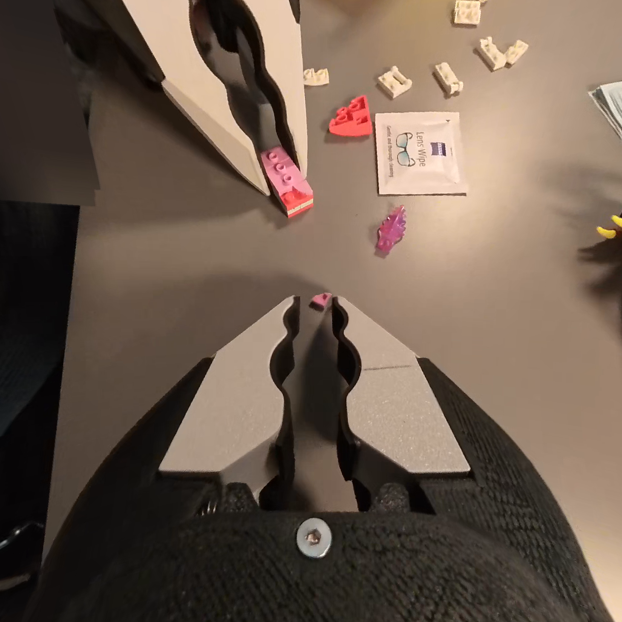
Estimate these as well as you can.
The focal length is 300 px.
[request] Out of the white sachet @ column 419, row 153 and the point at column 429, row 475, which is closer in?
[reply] Comparing the white sachet @ column 419, row 153 and the point at column 429, row 475, the smaller distance from the camera belongs to the point at column 429, row 475.
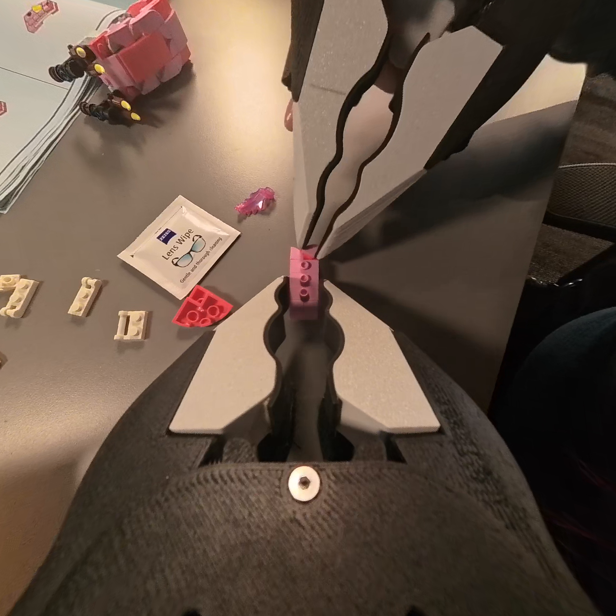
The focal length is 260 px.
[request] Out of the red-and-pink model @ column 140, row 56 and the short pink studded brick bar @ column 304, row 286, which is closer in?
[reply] Comparing the red-and-pink model @ column 140, row 56 and the short pink studded brick bar @ column 304, row 286, the smaller distance from the camera belongs to the short pink studded brick bar.
